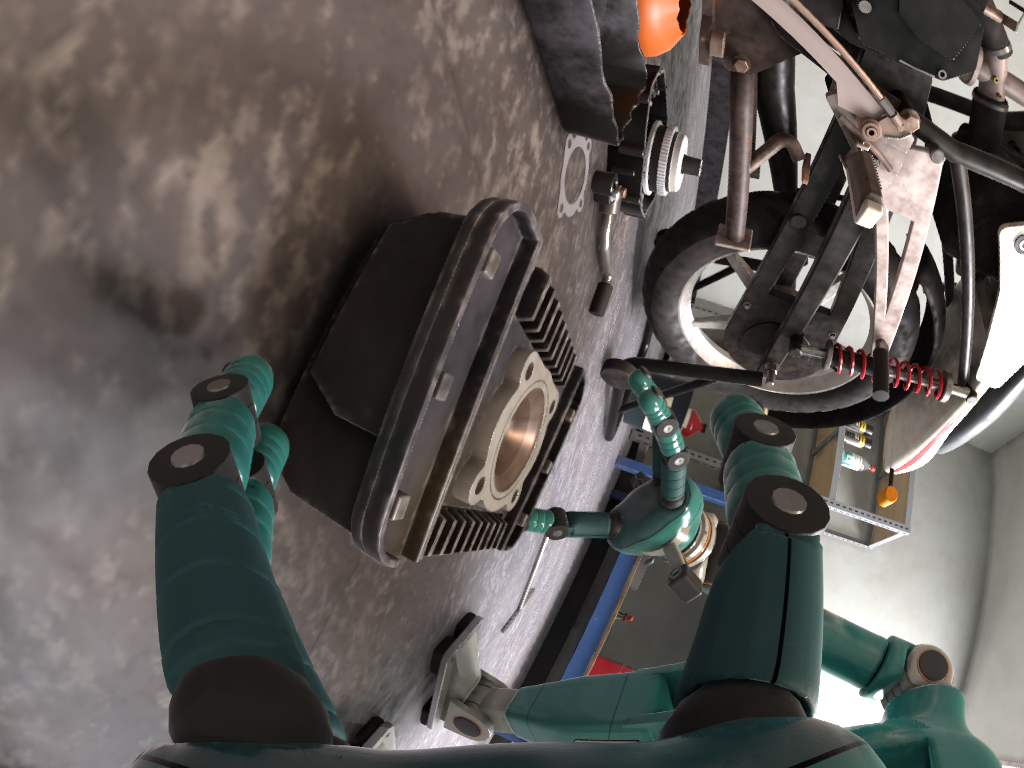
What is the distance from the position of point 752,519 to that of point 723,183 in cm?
209.1

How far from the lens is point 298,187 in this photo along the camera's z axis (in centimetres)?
14.7

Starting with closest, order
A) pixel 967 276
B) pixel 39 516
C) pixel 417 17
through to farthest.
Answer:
1. pixel 39 516
2. pixel 417 17
3. pixel 967 276

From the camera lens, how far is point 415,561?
6.24 inches

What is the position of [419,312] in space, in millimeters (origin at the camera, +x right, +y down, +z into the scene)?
(-32, -25, 152)

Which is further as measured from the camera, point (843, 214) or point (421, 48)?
point (843, 214)

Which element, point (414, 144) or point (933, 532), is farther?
point (933, 532)

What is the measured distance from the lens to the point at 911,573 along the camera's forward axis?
170.6cm

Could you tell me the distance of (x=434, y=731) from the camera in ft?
2.060

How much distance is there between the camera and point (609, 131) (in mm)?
308

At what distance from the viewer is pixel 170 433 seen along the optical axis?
12.8 centimetres

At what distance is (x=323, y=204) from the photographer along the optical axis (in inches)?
6.38

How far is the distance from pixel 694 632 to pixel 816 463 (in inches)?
45.69

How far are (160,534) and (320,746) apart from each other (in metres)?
0.042

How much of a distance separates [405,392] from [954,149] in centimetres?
56.9

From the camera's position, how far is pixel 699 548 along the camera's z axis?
13.90 inches

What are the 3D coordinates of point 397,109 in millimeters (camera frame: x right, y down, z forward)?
(-53, -127, 176)

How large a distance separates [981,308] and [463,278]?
0.854m

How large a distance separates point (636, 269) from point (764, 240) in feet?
1.022

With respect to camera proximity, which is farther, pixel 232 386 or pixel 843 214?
pixel 843 214

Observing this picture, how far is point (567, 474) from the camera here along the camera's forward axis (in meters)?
0.864

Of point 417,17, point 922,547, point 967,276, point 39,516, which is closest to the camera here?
point 39,516

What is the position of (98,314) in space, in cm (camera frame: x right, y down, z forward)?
(-12.3, -2.1, 9.2)
